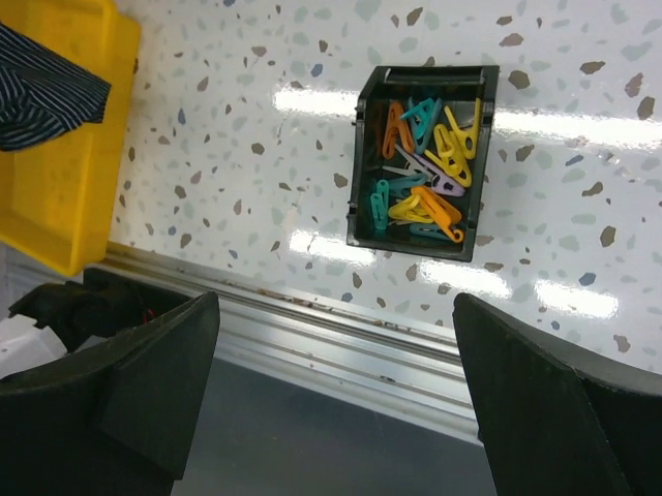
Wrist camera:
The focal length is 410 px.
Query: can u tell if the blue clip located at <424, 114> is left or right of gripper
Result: Right.
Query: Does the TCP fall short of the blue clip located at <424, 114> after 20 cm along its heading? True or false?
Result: true
